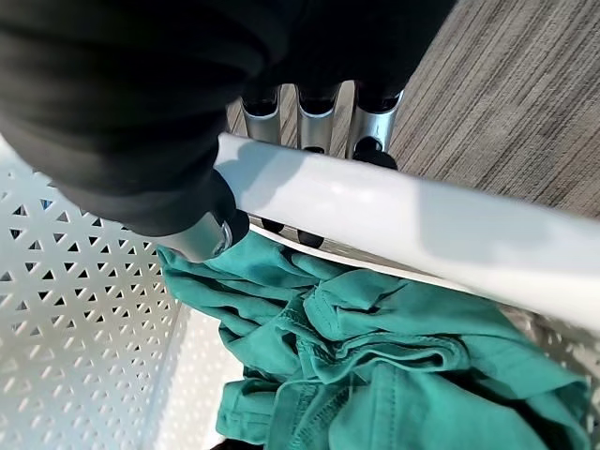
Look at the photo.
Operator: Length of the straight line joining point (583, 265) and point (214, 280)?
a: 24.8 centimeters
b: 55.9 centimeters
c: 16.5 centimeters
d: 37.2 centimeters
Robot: c: 16.5 centimeters
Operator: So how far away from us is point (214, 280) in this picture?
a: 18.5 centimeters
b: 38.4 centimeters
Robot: a: 18.5 centimeters
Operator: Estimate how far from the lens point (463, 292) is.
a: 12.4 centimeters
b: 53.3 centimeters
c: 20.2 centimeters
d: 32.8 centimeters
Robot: a: 12.4 centimeters
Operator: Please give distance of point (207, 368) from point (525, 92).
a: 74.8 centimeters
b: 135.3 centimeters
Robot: a: 74.8 centimeters
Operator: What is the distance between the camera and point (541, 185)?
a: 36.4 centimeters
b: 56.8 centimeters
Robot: b: 56.8 centimeters
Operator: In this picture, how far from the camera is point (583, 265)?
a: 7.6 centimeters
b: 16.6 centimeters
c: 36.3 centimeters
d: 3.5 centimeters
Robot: a: 7.6 centimeters
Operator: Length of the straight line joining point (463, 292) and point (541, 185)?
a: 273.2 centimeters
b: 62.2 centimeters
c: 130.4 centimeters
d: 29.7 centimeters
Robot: b: 62.2 centimeters
